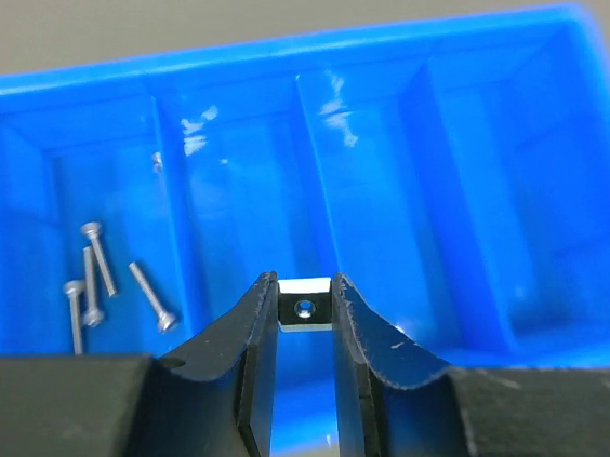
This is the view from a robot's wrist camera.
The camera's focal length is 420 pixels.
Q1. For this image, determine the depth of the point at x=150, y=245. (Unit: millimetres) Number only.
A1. 272

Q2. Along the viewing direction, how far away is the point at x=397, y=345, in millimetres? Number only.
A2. 84

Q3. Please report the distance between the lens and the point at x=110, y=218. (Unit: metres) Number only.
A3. 0.273

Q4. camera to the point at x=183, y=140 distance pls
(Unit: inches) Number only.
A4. 11.2

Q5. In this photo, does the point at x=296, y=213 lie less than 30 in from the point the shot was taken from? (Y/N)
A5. Y

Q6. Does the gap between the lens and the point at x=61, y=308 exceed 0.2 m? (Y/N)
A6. Y

